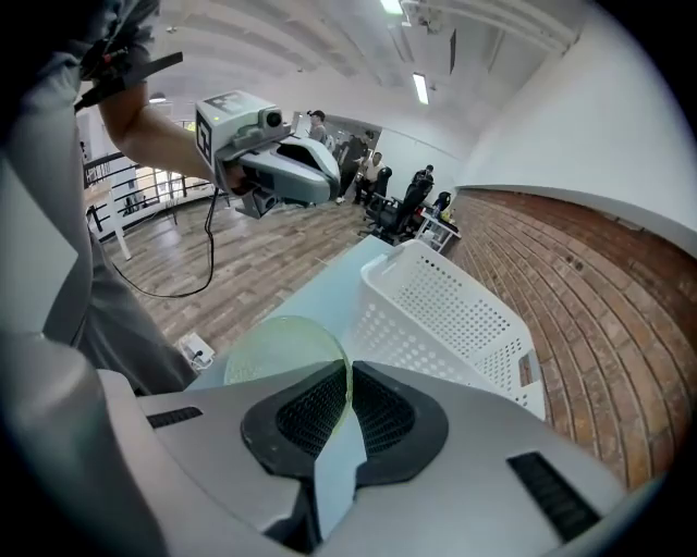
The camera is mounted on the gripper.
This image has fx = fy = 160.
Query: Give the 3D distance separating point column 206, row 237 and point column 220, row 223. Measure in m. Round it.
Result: 0.4
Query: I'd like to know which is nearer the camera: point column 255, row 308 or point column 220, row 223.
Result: point column 255, row 308
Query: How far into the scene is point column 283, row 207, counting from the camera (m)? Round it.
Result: 2.5
